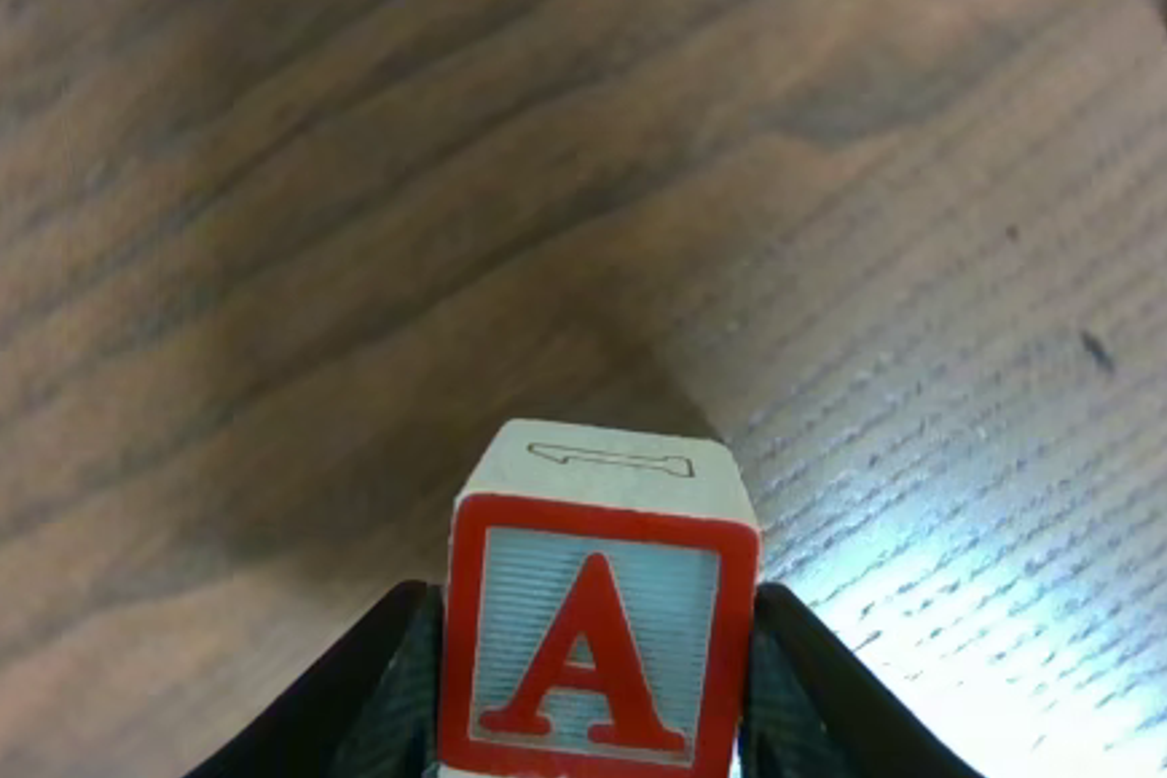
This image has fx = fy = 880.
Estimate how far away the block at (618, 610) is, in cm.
8.5
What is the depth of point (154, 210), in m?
0.112
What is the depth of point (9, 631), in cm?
12.1
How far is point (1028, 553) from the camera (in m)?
0.112
